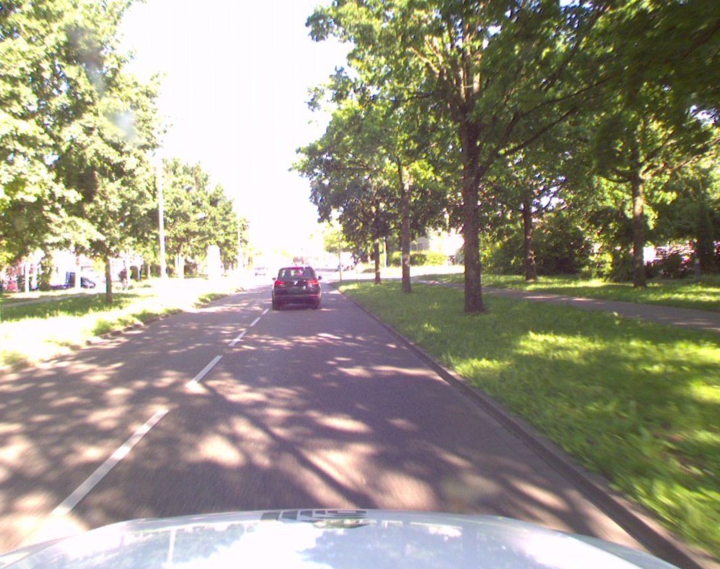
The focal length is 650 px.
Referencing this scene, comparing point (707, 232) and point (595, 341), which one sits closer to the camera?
point (595, 341)

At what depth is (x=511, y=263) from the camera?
46760 millimetres

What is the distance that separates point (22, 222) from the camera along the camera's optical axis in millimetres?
16600

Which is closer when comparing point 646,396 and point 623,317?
point 646,396

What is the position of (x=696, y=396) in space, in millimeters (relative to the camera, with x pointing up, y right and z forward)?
(-1036, 3142, 6461)

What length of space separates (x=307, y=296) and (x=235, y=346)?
1058 cm

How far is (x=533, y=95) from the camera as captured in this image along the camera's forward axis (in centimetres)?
884

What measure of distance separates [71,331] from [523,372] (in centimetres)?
1107

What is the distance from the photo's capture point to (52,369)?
10.5 metres

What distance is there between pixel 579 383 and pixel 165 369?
19.8ft

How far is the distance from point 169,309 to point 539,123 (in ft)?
47.7

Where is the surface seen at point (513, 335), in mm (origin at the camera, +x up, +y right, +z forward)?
(-919, 2757, 12221)

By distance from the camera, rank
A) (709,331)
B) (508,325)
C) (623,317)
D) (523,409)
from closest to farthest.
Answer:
(523,409)
(709,331)
(508,325)
(623,317)

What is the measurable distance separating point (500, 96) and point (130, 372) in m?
6.63

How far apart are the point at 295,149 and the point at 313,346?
14.6 m

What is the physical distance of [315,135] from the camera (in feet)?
92.6

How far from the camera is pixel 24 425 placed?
6358 mm

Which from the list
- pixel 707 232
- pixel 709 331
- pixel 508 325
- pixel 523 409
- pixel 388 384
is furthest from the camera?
pixel 707 232

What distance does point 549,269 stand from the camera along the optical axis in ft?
148

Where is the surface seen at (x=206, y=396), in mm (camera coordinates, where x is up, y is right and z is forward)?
(-1330, -1884, 7725)

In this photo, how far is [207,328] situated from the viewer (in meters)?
17.0

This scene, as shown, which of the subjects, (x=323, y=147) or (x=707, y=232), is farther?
(x=707, y=232)

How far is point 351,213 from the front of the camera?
121 feet
